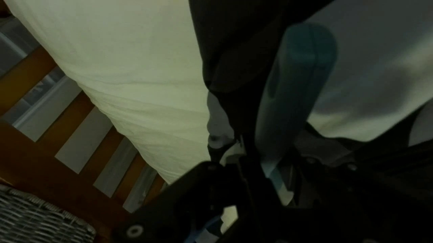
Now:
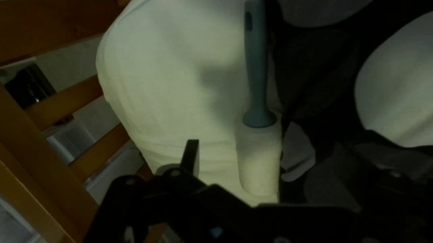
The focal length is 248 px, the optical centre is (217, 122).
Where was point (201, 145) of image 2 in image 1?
[130, 81]
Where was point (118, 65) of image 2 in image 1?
out of view
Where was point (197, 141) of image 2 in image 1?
on the gripper
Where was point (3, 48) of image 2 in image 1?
out of view
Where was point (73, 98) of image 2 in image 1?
out of view
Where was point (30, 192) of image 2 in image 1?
out of view
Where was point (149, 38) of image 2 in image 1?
out of view
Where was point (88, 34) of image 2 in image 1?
out of view
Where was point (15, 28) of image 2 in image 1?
out of view
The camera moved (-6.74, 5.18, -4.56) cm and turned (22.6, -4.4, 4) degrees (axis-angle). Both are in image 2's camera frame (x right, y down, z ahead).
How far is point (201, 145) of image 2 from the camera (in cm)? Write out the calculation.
In image 1: (130, 81)
Lens distortion: small
Corrected for the turn = (130, 81) rotated by (-22.6, 4.4, -4) degrees = (151, 186)
Disparity in x = 151 - 201 = -50 px
Pixels from centre = 151 - 217 = -66 px
Depth = (focal length · move right - pixels from centre · move ahead) / disparity = (248 · (-6.74) - (-66) · (-4.56)) / (-50) = (-1671.52 - 300.96) / (-50) = -1972.48 / (-50) = 39.4 cm
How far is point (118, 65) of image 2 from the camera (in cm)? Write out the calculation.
In image 1: out of view, so can't triangulate
Estimated depth ≈ 37.7 cm
